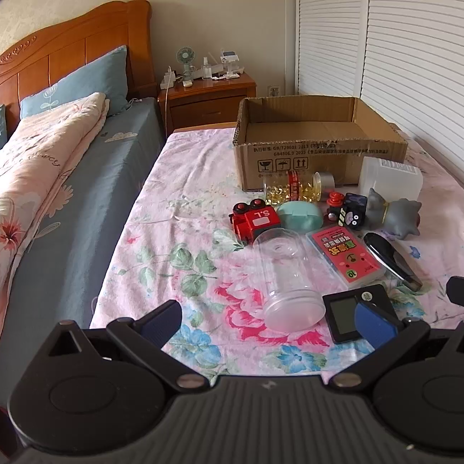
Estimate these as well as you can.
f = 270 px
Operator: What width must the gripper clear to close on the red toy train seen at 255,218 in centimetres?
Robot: Somewhere near 5.2 cm.
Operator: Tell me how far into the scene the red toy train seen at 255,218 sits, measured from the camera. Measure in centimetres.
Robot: I'd say 30.2 cm.
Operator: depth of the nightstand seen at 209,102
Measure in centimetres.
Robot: 111.2 cm or so.
